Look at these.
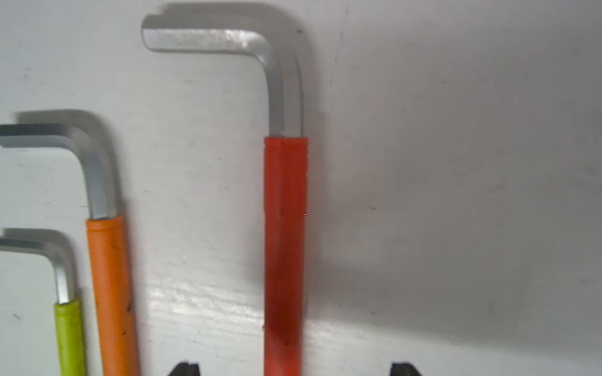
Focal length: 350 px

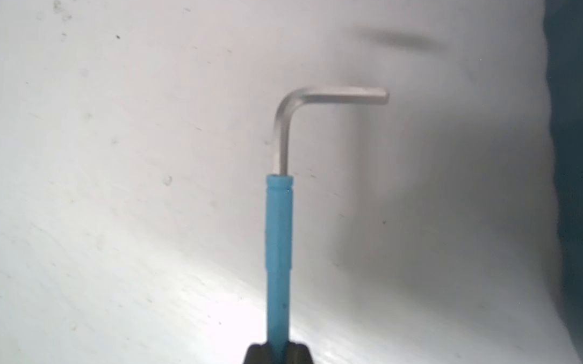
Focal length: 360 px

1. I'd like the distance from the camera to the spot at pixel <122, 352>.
157 mm.
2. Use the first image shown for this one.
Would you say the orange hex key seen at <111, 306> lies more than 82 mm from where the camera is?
Yep.
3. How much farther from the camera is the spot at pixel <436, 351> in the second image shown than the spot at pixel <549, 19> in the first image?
33 mm.
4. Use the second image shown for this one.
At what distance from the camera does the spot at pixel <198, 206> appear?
149 mm.
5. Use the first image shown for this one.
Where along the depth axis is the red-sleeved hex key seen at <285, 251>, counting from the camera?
108 mm.
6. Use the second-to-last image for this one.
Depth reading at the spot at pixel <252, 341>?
132 mm.
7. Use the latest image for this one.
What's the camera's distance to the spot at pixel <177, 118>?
148 mm.
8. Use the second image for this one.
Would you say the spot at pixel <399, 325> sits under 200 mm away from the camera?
Yep.
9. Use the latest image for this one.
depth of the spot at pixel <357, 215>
140 mm.
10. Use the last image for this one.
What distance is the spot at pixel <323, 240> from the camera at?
142 mm.
